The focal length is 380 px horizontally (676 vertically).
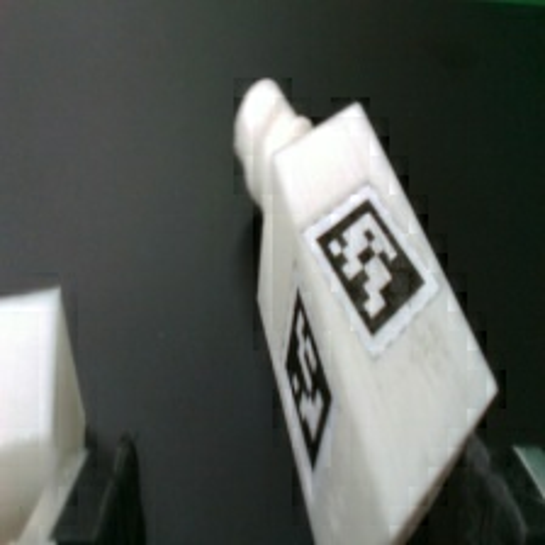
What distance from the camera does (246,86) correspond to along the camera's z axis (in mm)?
177

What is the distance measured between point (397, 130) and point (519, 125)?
0.076 metres

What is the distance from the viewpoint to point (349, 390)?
3.05 inches

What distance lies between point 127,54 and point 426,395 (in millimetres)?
149

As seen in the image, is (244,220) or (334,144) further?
(244,220)

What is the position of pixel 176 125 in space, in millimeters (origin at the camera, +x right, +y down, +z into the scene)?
(-41, -33, 157)

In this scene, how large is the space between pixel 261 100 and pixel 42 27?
0.360 feet

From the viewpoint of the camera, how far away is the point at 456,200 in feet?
0.556

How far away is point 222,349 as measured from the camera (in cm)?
11.8

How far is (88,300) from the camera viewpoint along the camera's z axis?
0.117m

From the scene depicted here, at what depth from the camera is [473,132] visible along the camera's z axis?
0.640ft

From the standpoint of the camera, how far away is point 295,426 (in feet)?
0.343

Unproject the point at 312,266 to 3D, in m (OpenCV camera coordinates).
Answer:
(0.008, 0.000, 0.088)

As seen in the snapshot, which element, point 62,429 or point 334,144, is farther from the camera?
point 334,144

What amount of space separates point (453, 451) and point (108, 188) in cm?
11.8

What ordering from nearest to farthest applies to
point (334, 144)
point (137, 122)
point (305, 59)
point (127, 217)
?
point (334, 144)
point (127, 217)
point (137, 122)
point (305, 59)

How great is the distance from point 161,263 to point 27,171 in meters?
0.052

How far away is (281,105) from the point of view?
0.409ft

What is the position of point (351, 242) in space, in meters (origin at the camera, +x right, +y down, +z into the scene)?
(0.018, -0.004, 0.093)

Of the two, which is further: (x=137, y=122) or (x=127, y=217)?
(x=137, y=122)

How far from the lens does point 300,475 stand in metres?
0.104

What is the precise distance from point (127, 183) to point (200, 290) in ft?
0.126

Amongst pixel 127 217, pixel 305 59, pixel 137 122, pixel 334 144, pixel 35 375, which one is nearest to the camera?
pixel 35 375
